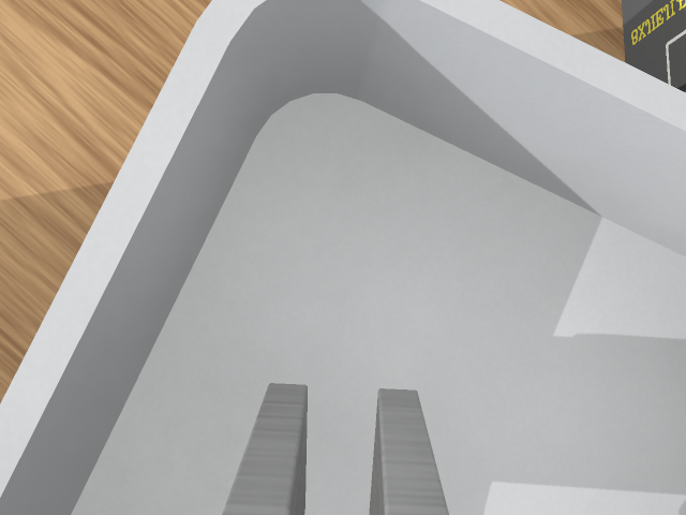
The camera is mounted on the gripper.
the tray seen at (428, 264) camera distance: 0.099 meters
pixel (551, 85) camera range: 0.068 meters
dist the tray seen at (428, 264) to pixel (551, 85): 0.039 meters
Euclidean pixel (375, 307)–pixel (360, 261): 0.008 meters
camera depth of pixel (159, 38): 0.101 meters
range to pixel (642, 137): 0.071 meters
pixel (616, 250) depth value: 0.102 meters
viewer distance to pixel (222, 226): 0.097 meters
